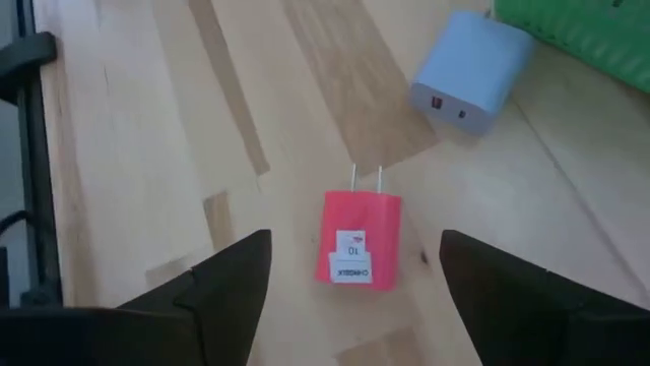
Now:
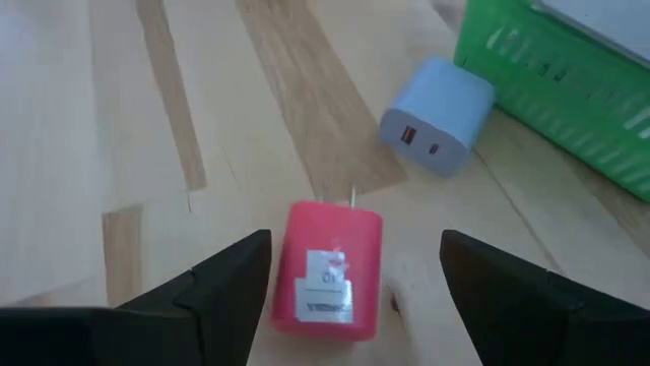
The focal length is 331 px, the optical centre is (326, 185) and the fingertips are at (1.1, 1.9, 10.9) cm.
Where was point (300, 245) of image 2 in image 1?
[331, 227]
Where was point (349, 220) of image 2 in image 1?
[370, 203]
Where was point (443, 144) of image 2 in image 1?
[469, 111]
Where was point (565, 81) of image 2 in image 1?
[624, 6]
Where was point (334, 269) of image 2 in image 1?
[357, 244]
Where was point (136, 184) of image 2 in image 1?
[220, 174]
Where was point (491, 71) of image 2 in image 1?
[533, 8]
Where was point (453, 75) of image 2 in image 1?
[480, 31]
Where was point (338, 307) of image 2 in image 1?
[361, 272]
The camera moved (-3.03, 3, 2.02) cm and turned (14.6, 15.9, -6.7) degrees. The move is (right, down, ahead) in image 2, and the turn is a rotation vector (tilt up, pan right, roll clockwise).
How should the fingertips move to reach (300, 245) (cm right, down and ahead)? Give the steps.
In image 1: (331, 227)
Lens distortion: small
Without the rotation = (331, 227) rotated by (-14.6, -15.9, 6.7) degrees = (223, 316)
Disparity in x = 223 - 300 = -77 px
Pixels from centre = 223 - 326 = -103 px
Depth = (focal length · move right - pixels from centre · move ahead) / disparity = (331 · (-3.03) - (-103) · 2.02) / (-77) = (-1002.93 - (-208.06)) / (-77) = -794.87 / (-77) = 10.3 cm
Right of the camera = (x - centre x) · depth / focal length = (300 - 326) · 10.3 / 331 = -0.8 cm
Down from the camera = (y - centre y) · depth / focal length = (245 - 185) · 10.3 / 331 = 1.9 cm
From the fingertips = (right, down, depth) - fingertips = (-0.8, 1.9, 10.3) - (1.1, 1.9, 10.9) = (-1.9, 0.0, -0.6) cm
Between the fingers? yes
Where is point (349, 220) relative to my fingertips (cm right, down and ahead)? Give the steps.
In image 1: (370, 203)
Lens distortion: small
Without the rotation = (370, 203) rotated by (-14.6, -15.9, 6.7) degrees = (269, 291)
Disparity in x = 269 - 349 = -80 px
Pixels from centre = 269 - 326 = -57 px
Depth = (focal length · move right - pixels from centre · move ahead) / disparity = (331 · (-3.03) - (-57) · 2.02) / (-80) = (-1002.93 - (-115.14)) / (-80) = -887.79 / (-80) = 11.1 cm
Right of the camera = (x - centre x) · depth / focal length = (349 - 326) · 11.1 / 331 = 0.8 cm
Down from the camera = (y - centre y) · depth / focal length = (220 - 185) · 11.1 / 331 = 1.2 cm
From the fingertips = (right, down, depth) - fingertips = (0.8, 1.2, 11.1) - (1.1, 1.9, 10.9) = (-0.3, -0.7, 0.2) cm
Between the fingers? yes
